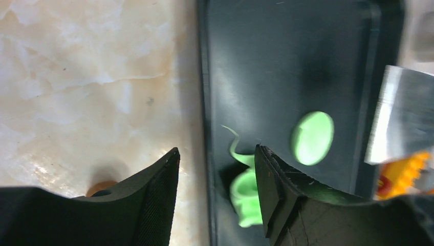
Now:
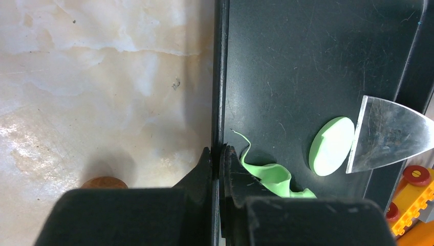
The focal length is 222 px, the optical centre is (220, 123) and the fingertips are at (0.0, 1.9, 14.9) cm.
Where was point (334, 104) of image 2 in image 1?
[307, 100]
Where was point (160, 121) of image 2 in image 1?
[142, 131]
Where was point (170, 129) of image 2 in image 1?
[152, 137]
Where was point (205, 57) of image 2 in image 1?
[169, 76]
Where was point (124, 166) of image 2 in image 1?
[120, 171]
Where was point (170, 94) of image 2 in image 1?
[146, 109]
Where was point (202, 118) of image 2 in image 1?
[177, 124]
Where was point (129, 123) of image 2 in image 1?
[118, 137]
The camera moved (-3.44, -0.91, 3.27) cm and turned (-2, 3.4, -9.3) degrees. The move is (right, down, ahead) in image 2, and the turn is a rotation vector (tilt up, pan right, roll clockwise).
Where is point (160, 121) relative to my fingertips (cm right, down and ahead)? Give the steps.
Match in image 1: (142, 131)
Lens distortion: small
With the camera's turn undone = (142, 131) rotated by (2, -3.4, 9.3) degrees = (127, 109)
Disparity in x = 127 − 160 = -33 px
Pixels from centre = 127 − 220 = -93 px
Depth = (focal length × move right − pixels from centre × move ahead) ÷ disparity = (222 × (-3.44) − (-93) × 3.27) ÷ (-33) = (-763.68 − (-304.11)) ÷ (-33) = -459.57 ÷ (-33) = 13.9 cm
Right of the camera = (x − centre x) × depth ÷ focal length = (160 − 220) × 13.9 ÷ 222 = -3.8 cm
Down from the camera = (y − centre y) × depth ÷ focal length = (121 − 123) × 13.9 ÷ 222 = -0.1 cm
Offset = (right, down, depth) − fingertips = (-3.8, -0.1, 13.9) − (0.0, 1.9, 14.9) = (-3.8, -2.0, -1.0) cm
Between the fingers? no
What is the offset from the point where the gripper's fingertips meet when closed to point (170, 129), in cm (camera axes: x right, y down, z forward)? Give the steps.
Match in image 1: (152, 137)
Lens distortion: small
With the camera's turn undone = (152, 137) rotated by (2, -3.4, 9.3) degrees = (137, 117)
Disparity in x = 137 − 170 = -33 px
Pixels from centre = 137 − 220 = -83 px
Depth = (focal length × move right − pixels from centre × move ahead) ÷ disparity = (222 × (-3.44) − (-83) × 3.27) ÷ (-33) = (-763.68 − (-271.41)) ÷ (-33) = -492.27 ÷ (-33) = 14.9 cm
Right of the camera = (x − centre x) × depth ÷ focal length = (170 − 220) × 14.9 ÷ 222 = -3.4 cm
Down from the camera = (y − centre y) × depth ÷ focal length = (129 − 123) × 14.9 ÷ 222 = 0.4 cm
Offset = (right, down, depth) − fingertips = (-3.4, 0.4, 14.9) − (0.0, 1.9, 14.9) = (-3.4, -1.5, 0.0) cm
Between the fingers? maybe
